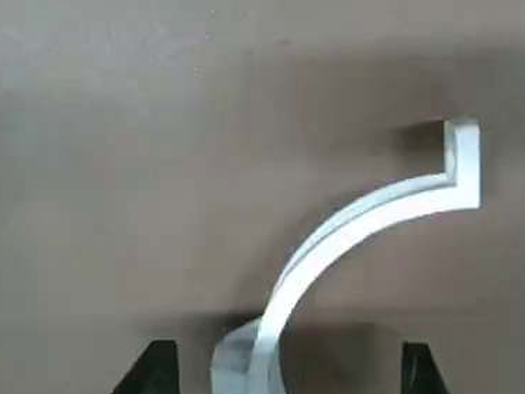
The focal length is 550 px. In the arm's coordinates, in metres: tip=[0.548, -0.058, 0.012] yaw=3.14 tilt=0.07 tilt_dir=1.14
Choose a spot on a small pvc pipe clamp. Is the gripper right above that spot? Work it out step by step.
Small pvc pipe clamp: at (248, 382)
Going straight down, the gripper lands at: (295, 345)
Gap right in the picture: about -0.011 m
Gap up in the picture: about -0.001 m
Picture right, in the arm's axes = (cos(yaw), sin(yaw)) = (cos(3.14), sin(3.14)) = (-1.000, 0.002)
Picture up, in the arm's axes = (-sin(yaw), cos(yaw)) = (-0.002, -1.000)
Move = gap right * picture right + gap up * picture up = -0.011 * (-1.000, 0.002) + (-0.001) * (-0.002, -1.000) = (0.011, 0.001) m
Goal = tip + move = (0.548, -0.058) + (0.011, 0.001) = (0.559, -0.057) m
Distance to move = sqrt(0.011^2 + 0.001^2) = 0.011 m
Lined up (within 0.02 m)? 0.011 < 0.02, so yes
